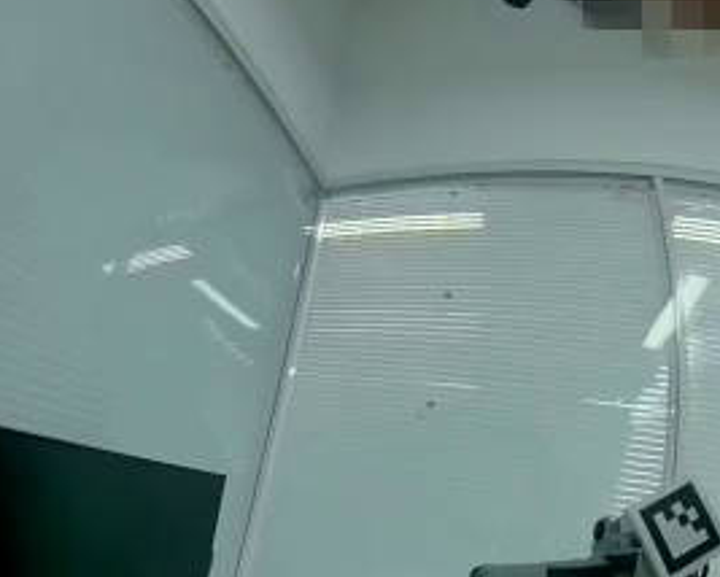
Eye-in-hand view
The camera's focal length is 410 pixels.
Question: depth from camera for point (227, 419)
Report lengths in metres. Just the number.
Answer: 1.02

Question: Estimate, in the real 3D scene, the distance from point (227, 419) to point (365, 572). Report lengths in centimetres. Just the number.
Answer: 59

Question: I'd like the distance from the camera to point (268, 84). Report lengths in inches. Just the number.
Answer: 51

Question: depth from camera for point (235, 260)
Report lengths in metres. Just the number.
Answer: 1.11

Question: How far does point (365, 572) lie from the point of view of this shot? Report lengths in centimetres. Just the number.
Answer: 95

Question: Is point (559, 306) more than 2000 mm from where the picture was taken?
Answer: no

